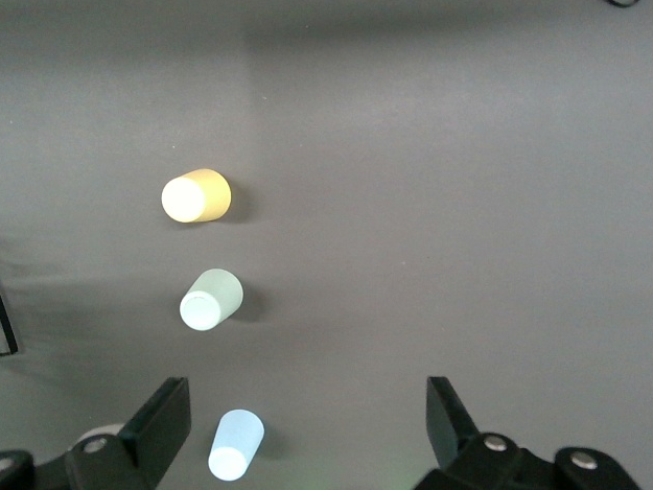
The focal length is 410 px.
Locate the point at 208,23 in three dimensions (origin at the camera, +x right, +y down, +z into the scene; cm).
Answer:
(-16.0, -30.0, 54.6)

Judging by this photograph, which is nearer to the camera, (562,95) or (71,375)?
(562,95)

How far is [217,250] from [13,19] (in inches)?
16.42

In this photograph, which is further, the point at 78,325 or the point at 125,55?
the point at 78,325

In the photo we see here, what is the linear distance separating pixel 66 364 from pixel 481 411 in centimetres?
68.0

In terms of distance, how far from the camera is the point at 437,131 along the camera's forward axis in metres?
0.562

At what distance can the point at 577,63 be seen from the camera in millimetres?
538

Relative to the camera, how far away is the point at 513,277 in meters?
0.599

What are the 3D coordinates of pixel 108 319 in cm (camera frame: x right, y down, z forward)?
(-34.7, 11.8, 63.8)

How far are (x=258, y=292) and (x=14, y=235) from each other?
0.386 metres

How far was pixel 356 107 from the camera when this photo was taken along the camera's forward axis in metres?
0.560

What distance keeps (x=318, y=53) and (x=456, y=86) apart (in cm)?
19.2

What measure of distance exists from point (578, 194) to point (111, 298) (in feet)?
2.348

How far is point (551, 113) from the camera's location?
1.808 ft

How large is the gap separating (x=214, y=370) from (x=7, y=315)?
13.54 inches

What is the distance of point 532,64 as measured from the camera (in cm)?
54.0

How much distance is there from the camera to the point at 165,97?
0.567 meters

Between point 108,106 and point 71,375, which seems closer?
point 108,106

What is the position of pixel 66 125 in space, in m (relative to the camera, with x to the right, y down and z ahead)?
(-0.376, -0.172, 0.580)

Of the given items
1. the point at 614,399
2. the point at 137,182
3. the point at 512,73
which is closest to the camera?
the point at 512,73

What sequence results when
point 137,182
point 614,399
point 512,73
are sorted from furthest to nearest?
point 614,399, point 137,182, point 512,73

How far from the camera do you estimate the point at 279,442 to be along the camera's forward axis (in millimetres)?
670

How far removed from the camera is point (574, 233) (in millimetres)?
582
